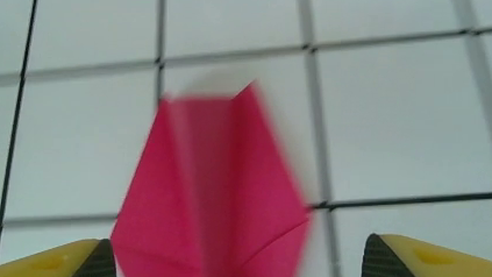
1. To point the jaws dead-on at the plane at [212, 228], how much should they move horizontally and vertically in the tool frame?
12 mm to the left; 114 mm down
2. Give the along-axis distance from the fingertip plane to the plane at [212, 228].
132 mm
